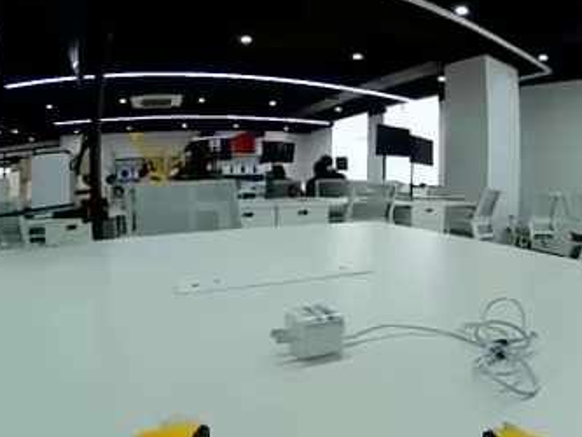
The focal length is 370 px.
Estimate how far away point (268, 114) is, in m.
5.64
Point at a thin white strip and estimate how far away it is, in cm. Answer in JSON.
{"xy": [278, 282], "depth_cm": 52.1}
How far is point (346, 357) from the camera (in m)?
0.29
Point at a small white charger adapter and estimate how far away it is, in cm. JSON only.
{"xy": [313, 334], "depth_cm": 28.1}
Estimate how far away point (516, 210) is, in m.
4.44
